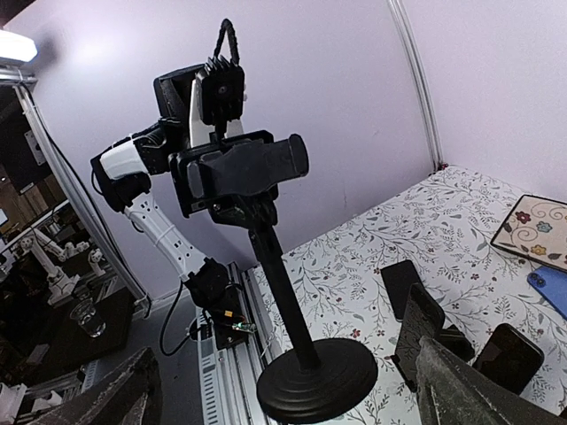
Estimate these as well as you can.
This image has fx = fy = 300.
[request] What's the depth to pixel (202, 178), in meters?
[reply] 0.233
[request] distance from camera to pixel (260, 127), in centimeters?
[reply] 75.0
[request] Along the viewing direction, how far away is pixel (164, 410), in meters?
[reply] 0.461
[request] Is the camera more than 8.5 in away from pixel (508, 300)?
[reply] Yes
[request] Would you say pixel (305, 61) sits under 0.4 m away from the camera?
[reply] No
